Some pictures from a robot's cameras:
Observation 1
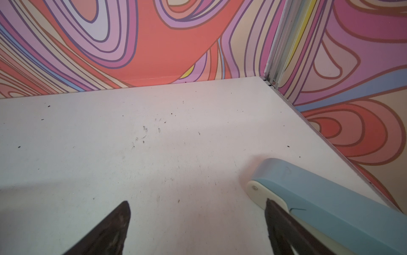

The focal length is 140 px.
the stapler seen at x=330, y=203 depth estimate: 0.120 m.
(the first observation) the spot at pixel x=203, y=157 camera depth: 0.220 m.
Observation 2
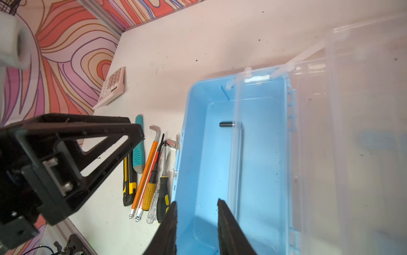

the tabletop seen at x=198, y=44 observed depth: 0.386 m.
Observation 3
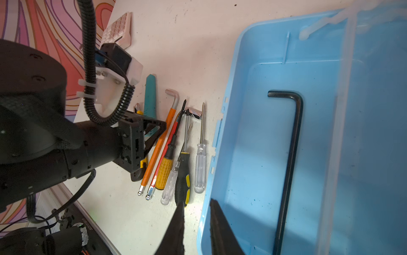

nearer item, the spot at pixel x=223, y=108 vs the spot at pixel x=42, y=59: The spot at pixel x=42, y=59.
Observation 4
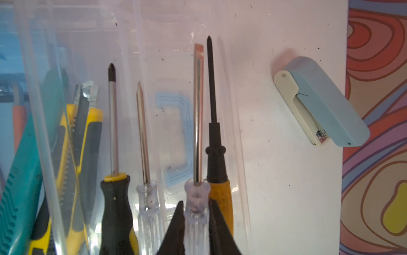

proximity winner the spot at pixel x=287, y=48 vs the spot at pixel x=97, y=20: The spot at pixel x=97, y=20.
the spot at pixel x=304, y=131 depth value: 0.265 m.
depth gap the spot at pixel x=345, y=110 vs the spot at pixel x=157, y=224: 0.097 m.
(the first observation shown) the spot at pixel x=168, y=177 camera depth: 0.199 m.
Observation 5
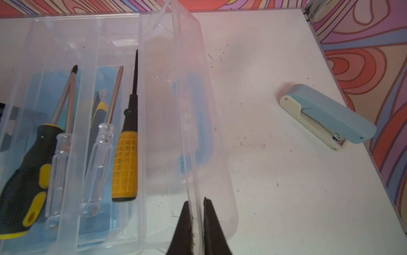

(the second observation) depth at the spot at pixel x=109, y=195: 0.406 m.
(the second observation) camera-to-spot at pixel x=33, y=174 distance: 0.091 m.
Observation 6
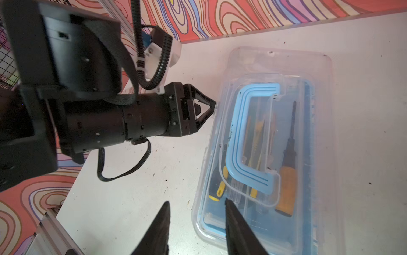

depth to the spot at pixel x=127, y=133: 0.166 m.
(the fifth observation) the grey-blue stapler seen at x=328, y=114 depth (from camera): 0.262 m.
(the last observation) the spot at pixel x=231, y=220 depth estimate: 0.076 m.
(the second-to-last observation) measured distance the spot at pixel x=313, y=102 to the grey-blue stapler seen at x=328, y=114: 0.032 m.
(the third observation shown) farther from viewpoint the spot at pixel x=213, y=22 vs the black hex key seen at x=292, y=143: The spot at pixel x=213, y=22.
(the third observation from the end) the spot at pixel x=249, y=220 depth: 0.249 m.
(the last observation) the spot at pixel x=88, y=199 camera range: 0.450 m.
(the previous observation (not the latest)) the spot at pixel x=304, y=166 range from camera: 0.285 m.
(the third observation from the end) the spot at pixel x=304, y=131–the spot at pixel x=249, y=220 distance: 0.181 m.
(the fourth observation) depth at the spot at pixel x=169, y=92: 0.222 m.
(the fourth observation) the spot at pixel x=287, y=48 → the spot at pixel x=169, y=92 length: 0.224 m.
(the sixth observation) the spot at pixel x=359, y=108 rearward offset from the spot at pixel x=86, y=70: 0.154 m.
